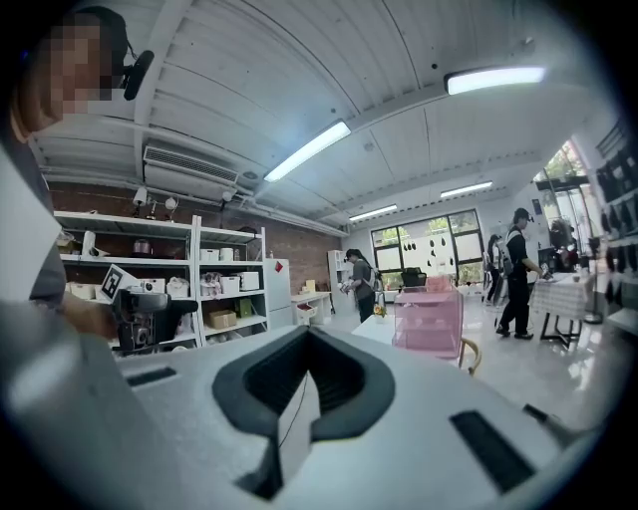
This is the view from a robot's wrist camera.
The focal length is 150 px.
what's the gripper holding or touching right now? nothing that i can see
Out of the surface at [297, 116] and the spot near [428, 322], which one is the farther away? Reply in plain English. Looks like the surface at [297, 116].
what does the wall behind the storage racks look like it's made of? it looks like it's made of brick.
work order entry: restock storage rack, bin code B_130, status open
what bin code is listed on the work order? the bin code listed is B_130.
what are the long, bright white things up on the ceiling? those are ceiling lights.
